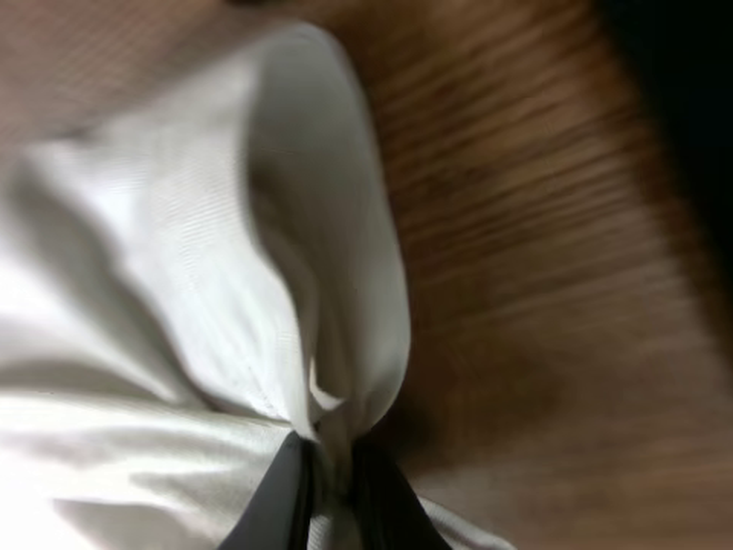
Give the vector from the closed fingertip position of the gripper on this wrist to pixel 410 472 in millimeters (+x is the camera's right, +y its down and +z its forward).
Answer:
(17, 20, 42)

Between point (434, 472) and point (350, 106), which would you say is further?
point (434, 472)

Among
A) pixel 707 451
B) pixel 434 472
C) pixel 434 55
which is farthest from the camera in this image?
pixel 434 472

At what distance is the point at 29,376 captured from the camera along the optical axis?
0.510 ft

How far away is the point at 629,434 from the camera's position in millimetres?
116

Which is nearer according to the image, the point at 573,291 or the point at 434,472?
the point at 573,291

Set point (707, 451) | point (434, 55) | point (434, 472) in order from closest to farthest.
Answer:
point (434, 55) → point (707, 451) → point (434, 472)

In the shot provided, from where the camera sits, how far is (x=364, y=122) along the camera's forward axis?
10.0cm

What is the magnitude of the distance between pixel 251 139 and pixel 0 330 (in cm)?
11.1

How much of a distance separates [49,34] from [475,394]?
0.130m

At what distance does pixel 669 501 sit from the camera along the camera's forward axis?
121 millimetres

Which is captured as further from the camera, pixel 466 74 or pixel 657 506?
pixel 657 506

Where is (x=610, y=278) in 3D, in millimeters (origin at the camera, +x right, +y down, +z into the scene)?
(49, 1, 103)

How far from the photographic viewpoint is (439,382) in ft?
0.401

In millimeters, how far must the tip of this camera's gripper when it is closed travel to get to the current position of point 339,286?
38

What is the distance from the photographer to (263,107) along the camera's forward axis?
0.336 ft

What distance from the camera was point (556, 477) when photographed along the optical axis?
0.413ft

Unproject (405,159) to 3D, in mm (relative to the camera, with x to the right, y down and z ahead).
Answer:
(8, -24, 102)

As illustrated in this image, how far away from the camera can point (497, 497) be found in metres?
0.133

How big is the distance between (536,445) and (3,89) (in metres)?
0.158

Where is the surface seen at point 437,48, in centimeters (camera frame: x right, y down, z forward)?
(1.3, -4.2, 9.2)

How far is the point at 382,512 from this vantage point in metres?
0.063

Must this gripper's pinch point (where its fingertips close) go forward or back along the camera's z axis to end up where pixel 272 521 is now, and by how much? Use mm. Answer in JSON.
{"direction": "back", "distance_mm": 35}

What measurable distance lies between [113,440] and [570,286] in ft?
0.479

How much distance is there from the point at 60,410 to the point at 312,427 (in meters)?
0.106

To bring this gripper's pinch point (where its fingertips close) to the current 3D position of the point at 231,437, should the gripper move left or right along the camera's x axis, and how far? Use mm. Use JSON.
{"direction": "left", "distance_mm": 35}

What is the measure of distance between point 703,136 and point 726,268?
1.03 inches
